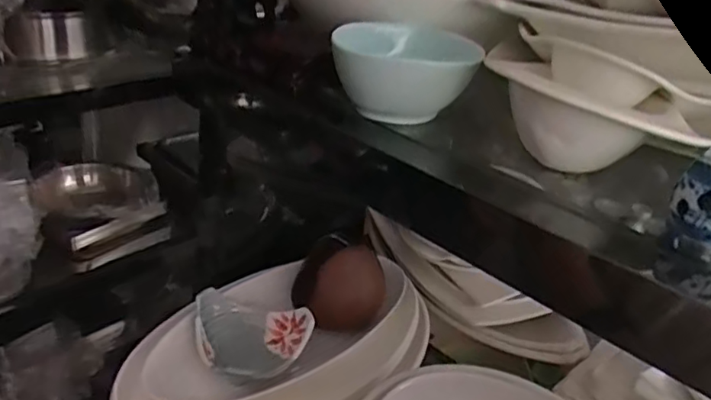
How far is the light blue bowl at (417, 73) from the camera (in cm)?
47.3
